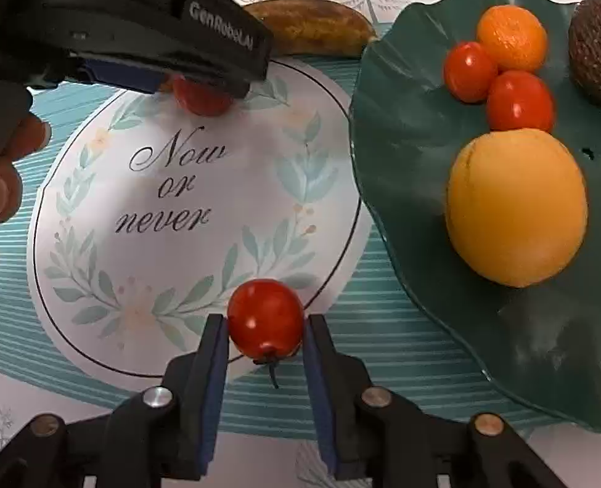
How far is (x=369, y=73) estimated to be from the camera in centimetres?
15.8

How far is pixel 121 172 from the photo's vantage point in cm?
19.4

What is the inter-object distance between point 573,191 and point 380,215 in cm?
6.7

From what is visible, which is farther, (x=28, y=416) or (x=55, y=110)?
(x=55, y=110)

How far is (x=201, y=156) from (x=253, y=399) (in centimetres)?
12.2

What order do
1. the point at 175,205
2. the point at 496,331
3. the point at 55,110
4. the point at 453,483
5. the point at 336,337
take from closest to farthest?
the point at 453,483 < the point at 496,331 < the point at 336,337 < the point at 175,205 < the point at 55,110

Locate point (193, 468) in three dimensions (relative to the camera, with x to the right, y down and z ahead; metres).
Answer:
(-0.021, 0.047, 0.065)

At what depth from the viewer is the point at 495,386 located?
100 millimetres

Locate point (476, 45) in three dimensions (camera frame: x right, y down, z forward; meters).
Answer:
(0.087, -0.092, 0.148)

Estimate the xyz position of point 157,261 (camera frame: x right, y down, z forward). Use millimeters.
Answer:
(-66, 9, 167)

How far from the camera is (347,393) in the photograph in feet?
0.28

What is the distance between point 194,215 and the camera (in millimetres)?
173

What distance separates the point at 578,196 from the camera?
0.09 m

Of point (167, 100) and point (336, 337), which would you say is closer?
point (336, 337)

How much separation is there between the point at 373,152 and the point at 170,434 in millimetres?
119

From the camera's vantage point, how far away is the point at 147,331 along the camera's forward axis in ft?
0.50

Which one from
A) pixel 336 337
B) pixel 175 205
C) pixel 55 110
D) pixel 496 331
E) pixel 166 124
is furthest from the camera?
pixel 55 110

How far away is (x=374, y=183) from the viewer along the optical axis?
0.14m

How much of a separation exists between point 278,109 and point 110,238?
112 millimetres

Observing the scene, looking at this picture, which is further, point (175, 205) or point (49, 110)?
point (49, 110)

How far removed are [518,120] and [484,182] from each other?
5.6 cm

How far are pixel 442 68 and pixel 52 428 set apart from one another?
0.21 metres

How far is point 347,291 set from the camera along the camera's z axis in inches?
5.80
